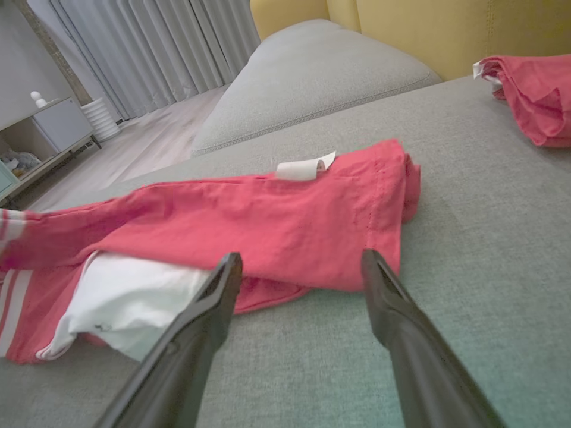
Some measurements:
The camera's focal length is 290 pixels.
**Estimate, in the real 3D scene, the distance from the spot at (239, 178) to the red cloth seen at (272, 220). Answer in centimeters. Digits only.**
4.7

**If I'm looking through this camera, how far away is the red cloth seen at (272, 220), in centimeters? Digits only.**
17.4

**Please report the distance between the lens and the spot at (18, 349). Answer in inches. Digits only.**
7.9

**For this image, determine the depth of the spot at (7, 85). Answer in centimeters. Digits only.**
247.0

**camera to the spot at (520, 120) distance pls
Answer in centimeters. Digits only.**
21.0

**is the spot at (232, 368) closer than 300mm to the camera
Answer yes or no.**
Yes

